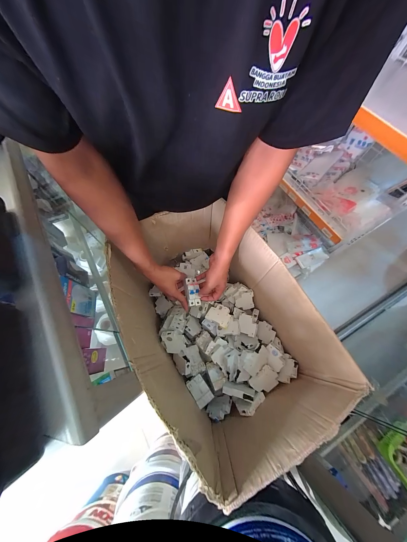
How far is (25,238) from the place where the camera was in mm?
233

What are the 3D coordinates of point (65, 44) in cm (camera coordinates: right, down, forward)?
(-11.1, -18.4, 14.8)

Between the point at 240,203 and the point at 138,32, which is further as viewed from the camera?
the point at 240,203

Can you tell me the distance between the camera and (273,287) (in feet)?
1.663

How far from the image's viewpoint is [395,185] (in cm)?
89.7

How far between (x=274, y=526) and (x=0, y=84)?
61.7cm

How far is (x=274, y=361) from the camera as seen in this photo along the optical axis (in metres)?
0.554

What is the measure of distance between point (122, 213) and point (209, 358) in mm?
515

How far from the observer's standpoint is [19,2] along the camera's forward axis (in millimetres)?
128

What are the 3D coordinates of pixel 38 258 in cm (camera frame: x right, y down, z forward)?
(-20.5, -1.6, 22.8)

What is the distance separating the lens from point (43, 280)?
216mm

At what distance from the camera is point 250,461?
326 millimetres

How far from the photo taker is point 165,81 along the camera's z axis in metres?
0.174

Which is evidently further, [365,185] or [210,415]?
[365,185]

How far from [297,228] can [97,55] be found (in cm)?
145.0

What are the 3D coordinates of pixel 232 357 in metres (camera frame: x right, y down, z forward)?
(0.087, 0.261, 0.551)

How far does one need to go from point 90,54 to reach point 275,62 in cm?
16.1

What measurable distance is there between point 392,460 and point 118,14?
0.928 metres

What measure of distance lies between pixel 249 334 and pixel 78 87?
0.633m

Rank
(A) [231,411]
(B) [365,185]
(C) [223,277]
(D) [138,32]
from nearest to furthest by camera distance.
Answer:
(D) [138,32] → (C) [223,277] → (A) [231,411] → (B) [365,185]

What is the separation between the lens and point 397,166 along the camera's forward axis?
879mm

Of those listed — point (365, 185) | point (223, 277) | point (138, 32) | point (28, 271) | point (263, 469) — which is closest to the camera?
point (138, 32)

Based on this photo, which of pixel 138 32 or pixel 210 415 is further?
pixel 210 415
